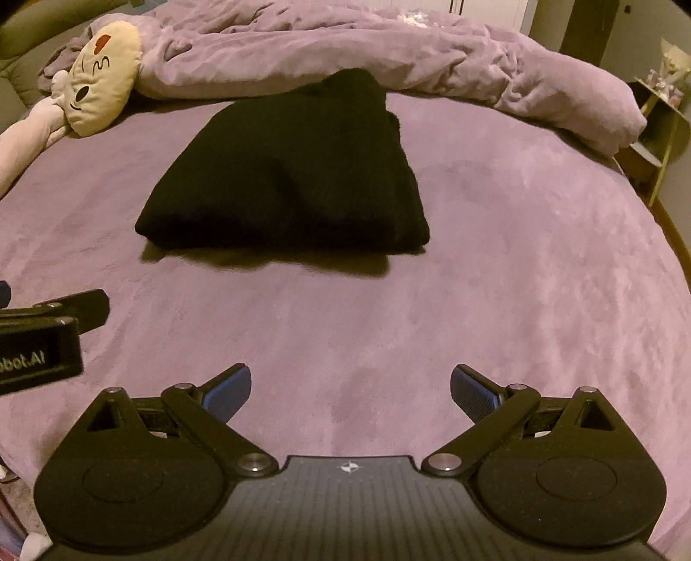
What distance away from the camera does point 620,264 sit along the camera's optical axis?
317 millimetres

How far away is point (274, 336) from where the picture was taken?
0.831 ft

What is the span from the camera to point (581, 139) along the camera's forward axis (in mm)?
496

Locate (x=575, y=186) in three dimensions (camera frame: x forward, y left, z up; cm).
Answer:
(41.3, -37.3, 17.4)

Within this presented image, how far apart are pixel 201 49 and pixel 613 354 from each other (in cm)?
86.1

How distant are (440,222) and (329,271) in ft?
0.46

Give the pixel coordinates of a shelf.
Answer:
[656,133]

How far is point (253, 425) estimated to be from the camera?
8.35 inches

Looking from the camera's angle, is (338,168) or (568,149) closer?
(338,168)

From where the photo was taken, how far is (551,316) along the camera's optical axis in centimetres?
27.3

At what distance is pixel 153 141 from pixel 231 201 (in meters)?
0.35

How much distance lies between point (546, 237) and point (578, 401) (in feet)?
1.09

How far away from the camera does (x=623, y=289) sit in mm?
290

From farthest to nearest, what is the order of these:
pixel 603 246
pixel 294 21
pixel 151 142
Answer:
pixel 294 21 → pixel 151 142 → pixel 603 246

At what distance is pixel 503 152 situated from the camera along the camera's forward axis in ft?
1.44

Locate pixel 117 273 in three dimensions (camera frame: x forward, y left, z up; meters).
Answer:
(0.279, 0.246, 0.019)

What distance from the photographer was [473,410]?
10.8cm

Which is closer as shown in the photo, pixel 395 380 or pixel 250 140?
pixel 395 380
